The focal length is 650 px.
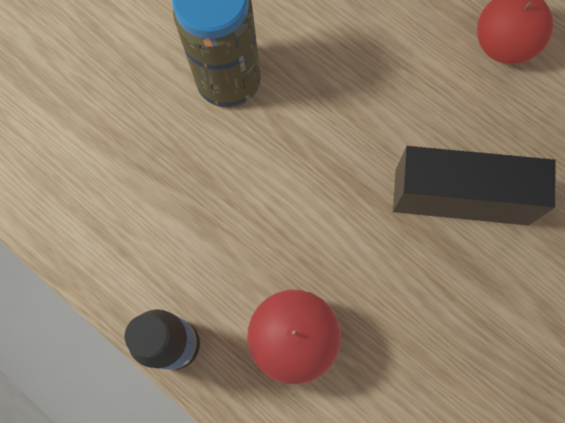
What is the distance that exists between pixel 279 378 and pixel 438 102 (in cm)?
30.5

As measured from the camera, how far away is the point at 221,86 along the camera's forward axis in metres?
0.581

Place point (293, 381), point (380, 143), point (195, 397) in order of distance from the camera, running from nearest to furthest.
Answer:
point (293, 381) < point (195, 397) < point (380, 143)

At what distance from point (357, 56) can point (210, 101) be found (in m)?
0.153

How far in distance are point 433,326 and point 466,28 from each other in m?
0.299

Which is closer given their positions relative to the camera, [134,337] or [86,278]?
[134,337]

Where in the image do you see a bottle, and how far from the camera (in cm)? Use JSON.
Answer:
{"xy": [161, 340], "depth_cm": 46.1}

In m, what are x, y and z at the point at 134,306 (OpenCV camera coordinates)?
(-0.134, 0.086, 0.584)

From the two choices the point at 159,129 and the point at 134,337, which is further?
the point at 159,129

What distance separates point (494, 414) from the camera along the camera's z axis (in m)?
0.554

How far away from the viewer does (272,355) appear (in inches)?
19.94

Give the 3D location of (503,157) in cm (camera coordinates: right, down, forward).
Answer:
(18.6, -4.6, 54.4)

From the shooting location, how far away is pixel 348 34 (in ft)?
2.130

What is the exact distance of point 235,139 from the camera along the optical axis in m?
0.623

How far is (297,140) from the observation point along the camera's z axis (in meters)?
0.622

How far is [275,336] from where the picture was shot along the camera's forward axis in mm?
506

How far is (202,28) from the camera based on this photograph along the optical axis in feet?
1.617

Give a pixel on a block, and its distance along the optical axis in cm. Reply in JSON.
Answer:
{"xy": [474, 185], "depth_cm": 53.9}

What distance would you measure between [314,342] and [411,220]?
0.163 meters
